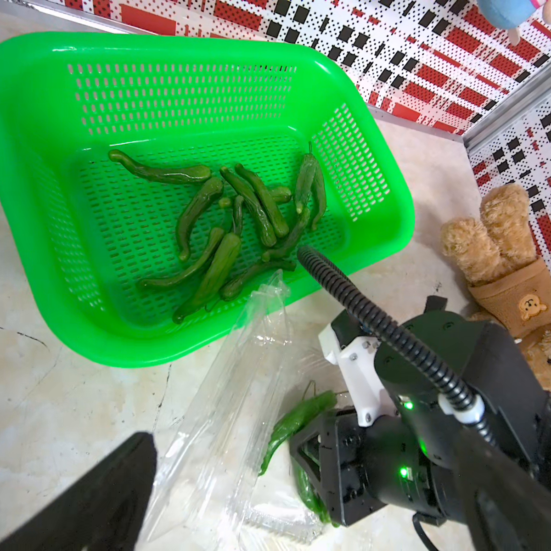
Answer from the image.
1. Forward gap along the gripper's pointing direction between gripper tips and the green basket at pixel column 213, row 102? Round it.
approx. 14 inches
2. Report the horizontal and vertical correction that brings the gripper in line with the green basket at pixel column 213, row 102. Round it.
left by 4 inches / up by 4 inches
